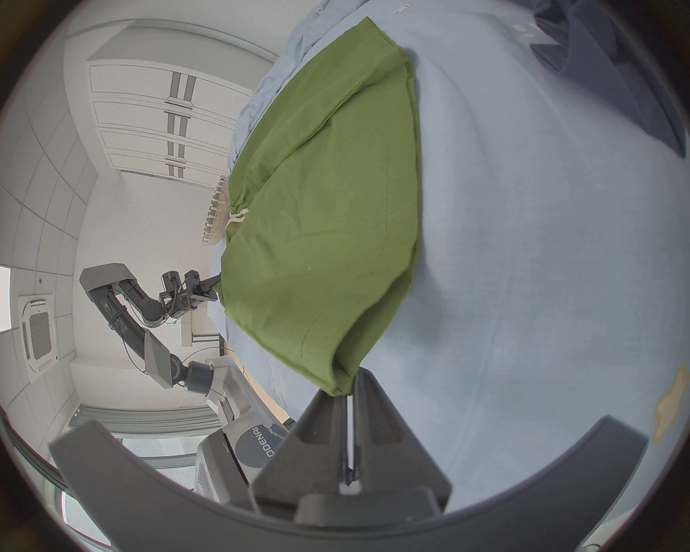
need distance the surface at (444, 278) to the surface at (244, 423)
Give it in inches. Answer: 12.8 inches
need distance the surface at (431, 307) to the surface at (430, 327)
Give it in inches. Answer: 0.4 inches
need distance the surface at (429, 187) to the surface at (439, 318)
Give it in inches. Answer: 2.8 inches
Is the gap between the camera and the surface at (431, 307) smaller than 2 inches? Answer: no
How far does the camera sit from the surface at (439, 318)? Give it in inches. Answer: 3.3 inches
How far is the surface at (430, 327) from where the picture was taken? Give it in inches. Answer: 3.4 inches
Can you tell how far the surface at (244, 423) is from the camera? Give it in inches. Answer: 8.4 inches
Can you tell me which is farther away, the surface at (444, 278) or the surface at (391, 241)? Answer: the surface at (391, 241)
